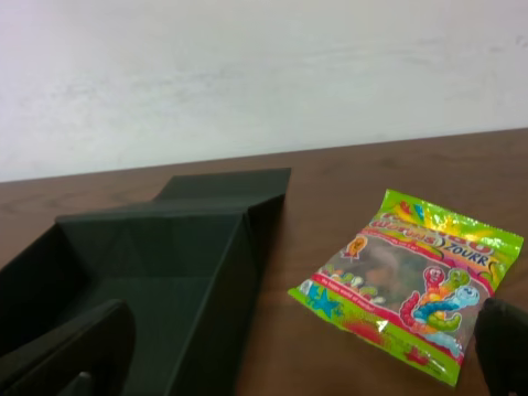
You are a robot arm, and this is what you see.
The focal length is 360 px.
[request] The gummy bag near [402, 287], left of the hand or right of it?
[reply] right
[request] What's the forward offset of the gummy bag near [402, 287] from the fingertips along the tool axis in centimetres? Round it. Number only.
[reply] 16
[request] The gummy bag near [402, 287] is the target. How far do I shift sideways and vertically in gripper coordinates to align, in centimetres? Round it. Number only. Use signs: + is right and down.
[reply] [8, 12]
